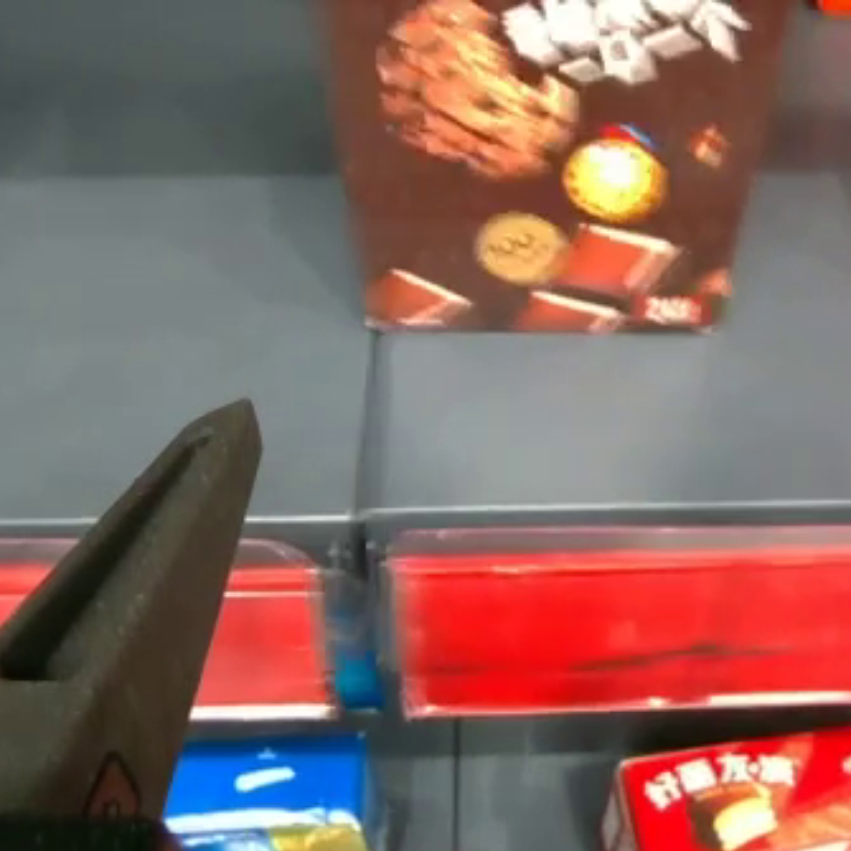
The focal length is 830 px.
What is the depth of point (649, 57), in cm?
16.8
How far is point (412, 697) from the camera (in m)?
0.191
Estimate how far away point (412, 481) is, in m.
0.196
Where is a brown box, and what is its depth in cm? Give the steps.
Pixel: (555, 118)
Endpoints: (344, 166), (755, 166)
Apparent span = 755 − 344 = 411 px
Actual span ≈ 9.3 cm
Depth = focal length × actual span / apparent span = 830 × 9.3 / 411 = 18.8 cm
